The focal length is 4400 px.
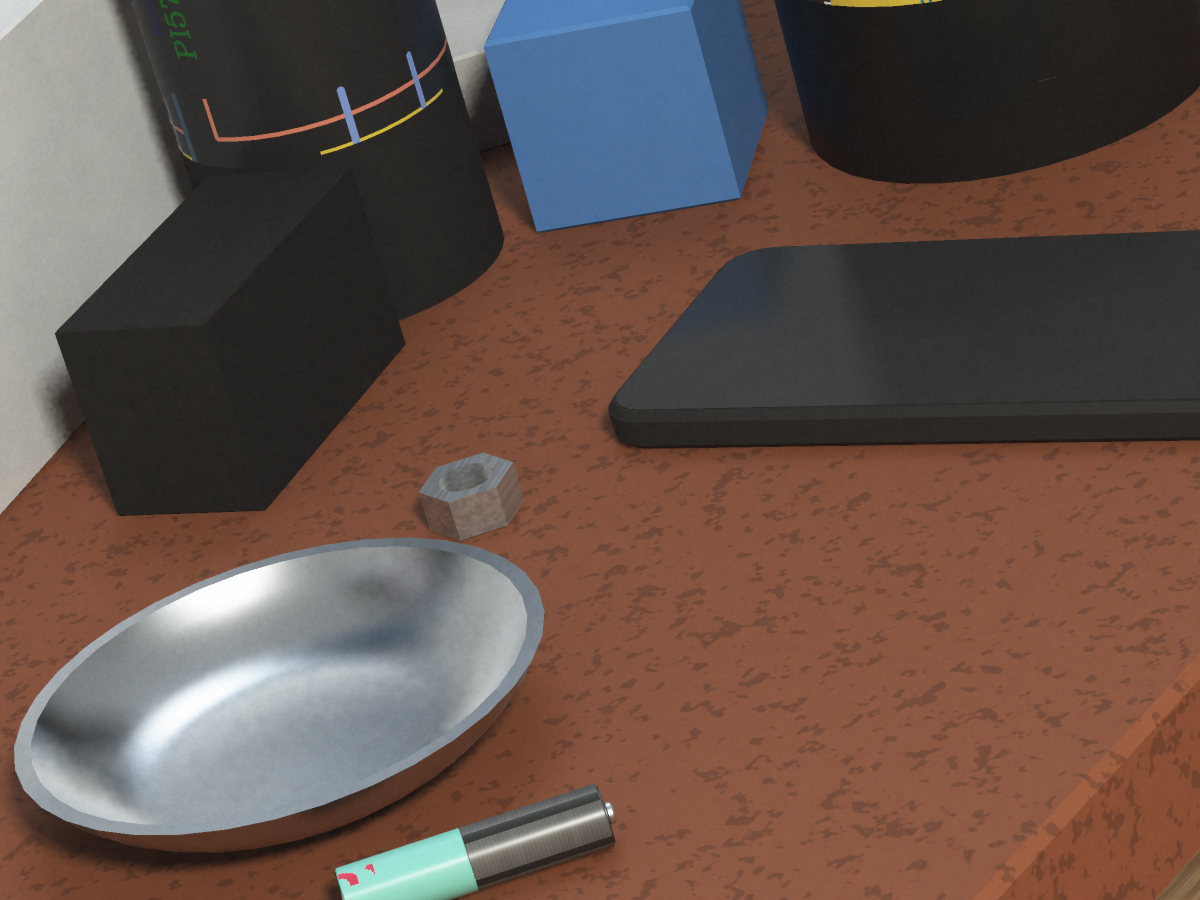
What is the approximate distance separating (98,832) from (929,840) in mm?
138

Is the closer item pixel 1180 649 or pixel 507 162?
pixel 1180 649

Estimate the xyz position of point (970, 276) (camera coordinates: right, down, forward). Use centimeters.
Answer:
(7.1, -3.3, 83.8)

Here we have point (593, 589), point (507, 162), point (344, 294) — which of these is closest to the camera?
point (593, 589)

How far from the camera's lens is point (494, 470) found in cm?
81.5

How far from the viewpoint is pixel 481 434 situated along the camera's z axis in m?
0.85

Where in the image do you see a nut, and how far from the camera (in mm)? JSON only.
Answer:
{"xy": [471, 496], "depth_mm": 809}

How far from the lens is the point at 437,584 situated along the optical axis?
2.532 feet

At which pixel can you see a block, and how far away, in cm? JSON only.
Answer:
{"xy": [626, 105], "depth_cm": 91.2}

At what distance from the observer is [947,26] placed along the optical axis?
882 millimetres

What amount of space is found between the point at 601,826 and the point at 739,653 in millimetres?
62

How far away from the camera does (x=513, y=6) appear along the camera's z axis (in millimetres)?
926

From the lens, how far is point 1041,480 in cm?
77.5

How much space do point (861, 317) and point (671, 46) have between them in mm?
97

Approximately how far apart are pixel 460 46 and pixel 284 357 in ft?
0.47

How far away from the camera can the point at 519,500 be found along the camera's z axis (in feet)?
2.68

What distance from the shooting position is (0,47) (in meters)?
0.88

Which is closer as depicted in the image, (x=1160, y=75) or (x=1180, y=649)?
(x=1180, y=649)

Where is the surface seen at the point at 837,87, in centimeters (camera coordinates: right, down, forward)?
(4.9, -7.5, 90.5)
